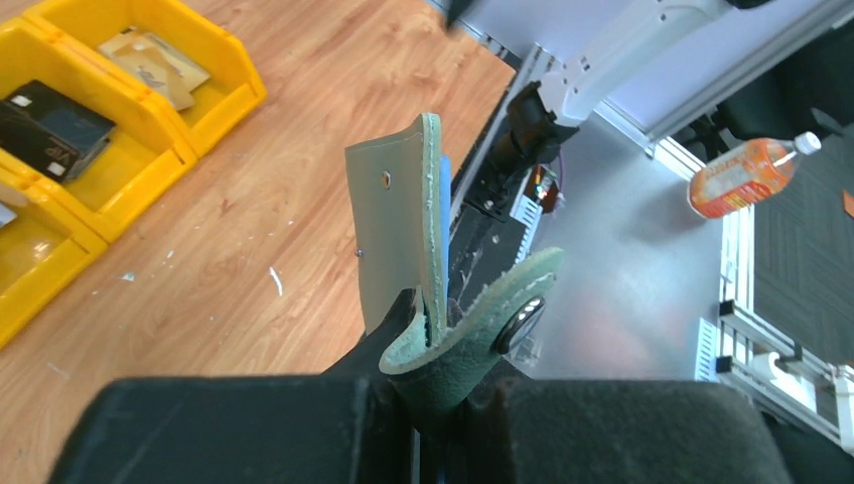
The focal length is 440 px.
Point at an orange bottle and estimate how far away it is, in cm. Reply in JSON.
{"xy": [748, 173], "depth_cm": 72.7}
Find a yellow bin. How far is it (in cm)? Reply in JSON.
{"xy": [233, 86], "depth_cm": 51.5}
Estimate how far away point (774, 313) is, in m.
2.266
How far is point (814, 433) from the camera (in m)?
0.710
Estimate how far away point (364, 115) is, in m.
0.598
